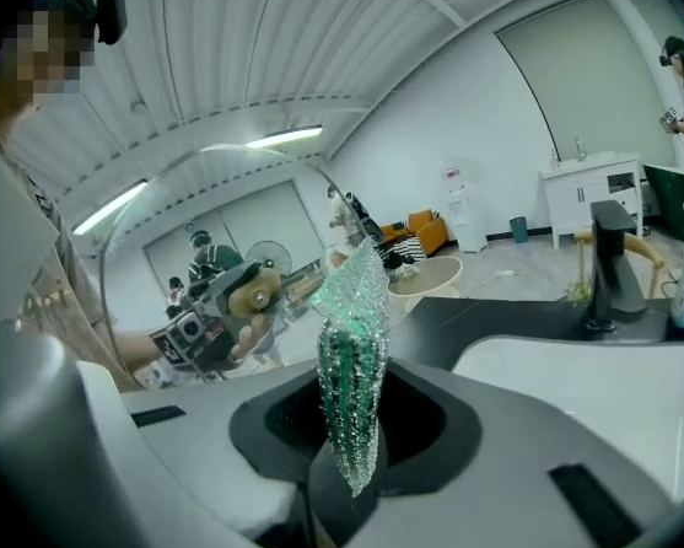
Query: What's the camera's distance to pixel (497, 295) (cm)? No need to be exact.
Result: approx. 128 centimetres
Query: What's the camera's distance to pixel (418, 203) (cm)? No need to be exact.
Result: approx. 295 centimetres
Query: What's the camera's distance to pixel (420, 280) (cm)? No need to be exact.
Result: approx. 148 centimetres
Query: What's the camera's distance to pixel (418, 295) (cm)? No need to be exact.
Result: approx. 112 centimetres
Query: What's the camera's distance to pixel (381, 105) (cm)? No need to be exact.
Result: approx. 241 centimetres
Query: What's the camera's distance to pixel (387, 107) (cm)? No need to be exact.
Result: approx. 237 centimetres
